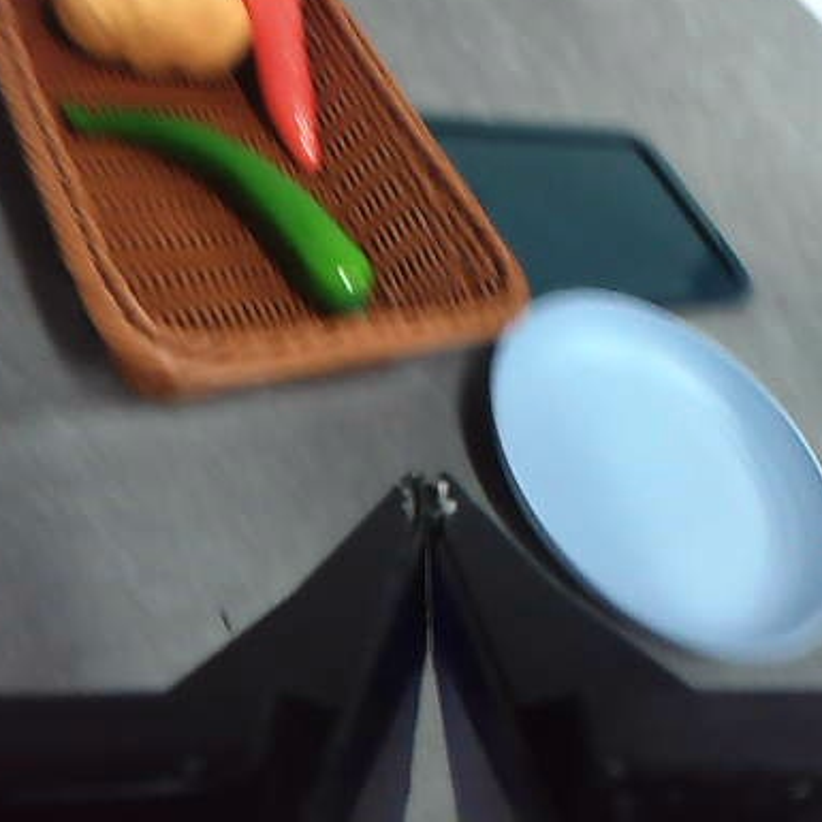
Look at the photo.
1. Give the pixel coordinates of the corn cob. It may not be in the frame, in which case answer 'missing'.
missing
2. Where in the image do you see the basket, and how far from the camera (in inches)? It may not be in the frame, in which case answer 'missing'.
188,357, 12.6 in
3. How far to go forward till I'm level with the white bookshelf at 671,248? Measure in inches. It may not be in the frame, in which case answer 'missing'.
missing
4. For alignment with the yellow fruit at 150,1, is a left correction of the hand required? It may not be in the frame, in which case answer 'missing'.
yes
